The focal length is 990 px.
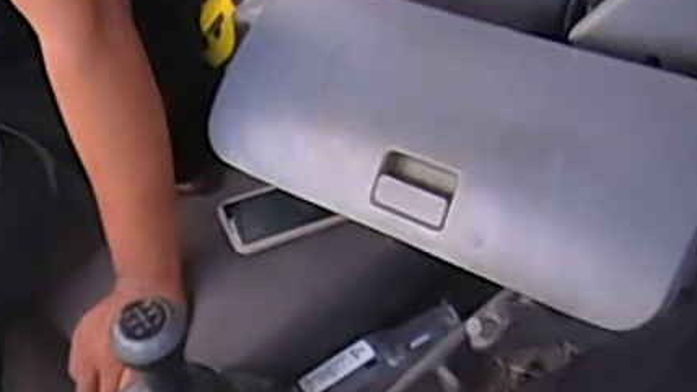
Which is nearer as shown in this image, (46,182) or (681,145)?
(681,145)

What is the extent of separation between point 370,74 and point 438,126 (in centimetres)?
9.4

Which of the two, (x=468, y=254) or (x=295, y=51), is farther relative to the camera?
(x=295, y=51)

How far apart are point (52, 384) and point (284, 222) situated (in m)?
0.314

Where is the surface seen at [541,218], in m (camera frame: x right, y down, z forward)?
(0.144, 0.017, 0.738)

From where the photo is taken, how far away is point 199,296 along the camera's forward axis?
936mm

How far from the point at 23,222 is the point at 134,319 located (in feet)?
1.228

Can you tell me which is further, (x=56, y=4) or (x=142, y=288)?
(x=142, y=288)

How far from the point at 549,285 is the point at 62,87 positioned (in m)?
0.432

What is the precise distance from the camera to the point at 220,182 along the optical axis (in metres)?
0.996

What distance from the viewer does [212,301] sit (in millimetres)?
934

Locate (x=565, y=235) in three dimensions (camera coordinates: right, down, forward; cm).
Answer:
(16.0, 2.9, 72.6)

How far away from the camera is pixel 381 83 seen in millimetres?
860

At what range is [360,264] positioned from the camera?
926 mm

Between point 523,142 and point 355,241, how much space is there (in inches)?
8.77

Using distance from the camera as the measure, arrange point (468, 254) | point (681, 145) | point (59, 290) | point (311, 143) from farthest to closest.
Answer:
point (59, 290)
point (311, 143)
point (468, 254)
point (681, 145)

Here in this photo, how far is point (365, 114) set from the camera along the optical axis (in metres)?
0.858

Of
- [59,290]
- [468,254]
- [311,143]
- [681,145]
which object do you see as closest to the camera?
[681,145]

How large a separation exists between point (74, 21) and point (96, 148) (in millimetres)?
113

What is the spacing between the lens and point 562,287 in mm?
719

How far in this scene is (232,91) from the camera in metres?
0.916

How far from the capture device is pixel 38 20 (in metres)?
0.816

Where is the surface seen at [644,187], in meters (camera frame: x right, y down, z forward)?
(0.211, -0.006, 0.701)
